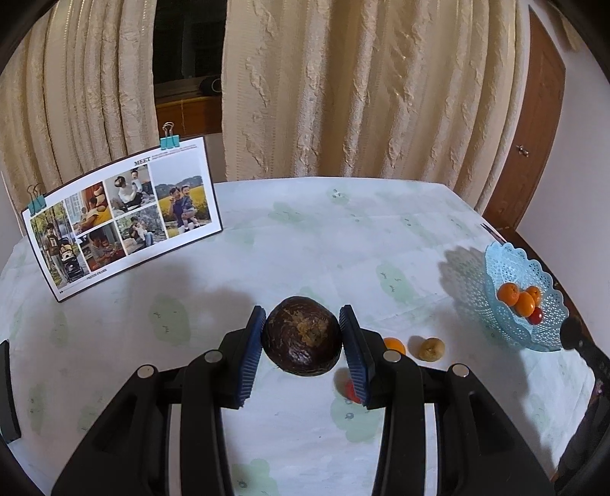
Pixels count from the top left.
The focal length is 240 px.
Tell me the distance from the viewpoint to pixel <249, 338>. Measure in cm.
9.0cm.
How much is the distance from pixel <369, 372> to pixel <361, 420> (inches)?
5.5in.
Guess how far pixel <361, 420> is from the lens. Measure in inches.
6.4in.
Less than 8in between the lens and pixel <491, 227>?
No.
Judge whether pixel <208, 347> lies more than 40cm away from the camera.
No.
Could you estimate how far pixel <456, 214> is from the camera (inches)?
17.7in.
